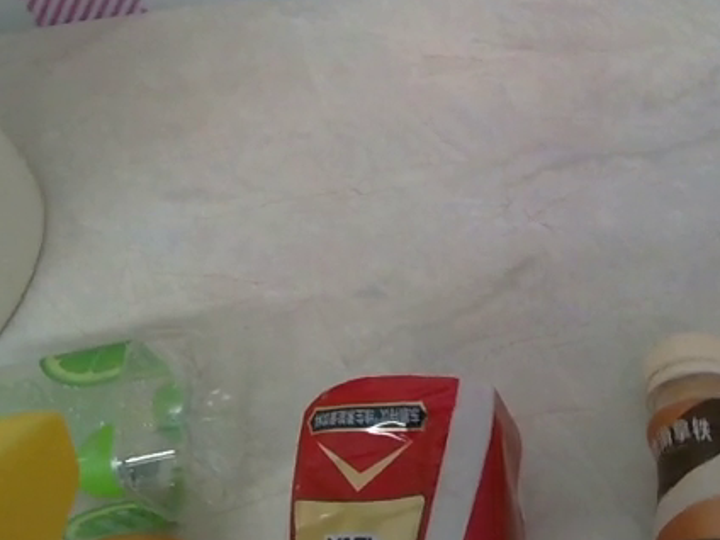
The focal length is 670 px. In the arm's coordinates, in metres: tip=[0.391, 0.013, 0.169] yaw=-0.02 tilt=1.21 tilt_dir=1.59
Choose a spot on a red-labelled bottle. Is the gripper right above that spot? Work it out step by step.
Red-labelled bottle: at (401, 478)
Where the gripper would land: below the image
Error right in the image ~ -0.011 m
Error up in the image ~ 0.029 m
Image right, in the arm's axes = (cos(yaw), sin(yaw)) = (cos(-0.02), sin(-0.02)) = (1.000, -0.020)
Image up, in the arm's axes = (-sin(yaw), cos(yaw)) = (0.020, 1.000)
Move = error right * image right + error up * image up = -0.011 * (1.000, -0.020) + 0.029 * (0.020, 1.000) = (-0.010, 0.029) m
New position = tip + move = (0.391, 0.013) + (-0.010, 0.029) = (0.381, 0.042) m
Length of the move = sqrt((-0.010)**2 + 0.029**2) = 0.031 m
Lined up (within 0.02 m)? 0.031 >= 0.02, so no
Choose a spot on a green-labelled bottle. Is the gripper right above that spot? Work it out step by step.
Green-labelled bottle: at (95, 437)
Where the gripper would land: below the image
Error right in the image ~ -0.109 m
Error up in the image ~ 0.049 m
Image right, in the arm's axes = (cos(yaw), sin(yaw)) = (cos(-0.02), sin(-0.02)) = (1.000, -0.020)
Image up, in the arm's axes = (-sin(yaw), cos(yaw)) = (0.020, 1.000)
Move = error right * image right + error up * image up = -0.109 * (1.000, -0.020) + 0.049 * (0.020, 1.000) = (-0.108, 0.051) m
New position = tip + move = (0.391, 0.013) + (-0.108, 0.051) = (0.283, 0.064) m
Length of the move = sqrt((-0.108)**2 + 0.051**2) = 0.119 m
Lined up (within 0.02 m)? 0.119 >= 0.02, so no
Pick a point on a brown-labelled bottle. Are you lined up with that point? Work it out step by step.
Brown-labelled bottle: at (700, 444)
Where the gripper would land: below the image
Error right in the image ~ 0.076 m
Error up in the image ~ 0.042 m
Image right, in the arm's axes = (cos(yaw), sin(yaw)) = (cos(-0.02), sin(-0.02)) = (1.000, -0.020)
Image up, in the arm's axes = (-sin(yaw), cos(yaw)) = (0.020, 1.000)
Move = error right * image right + error up * image up = 0.076 * (1.000, -0.020) + 0.042 * (0.020, 1.000) = (0.077, 0.040) m
New position = tip + move = (0.391, 0.013) + (0.077, 0.040) = (0.468, 0.053) m
Length of the move = sqrt(0.077**2 + 0.040**2) = 0.087 m
Lined up (within 0.02 m)? 0.087 >= 0.02, so no
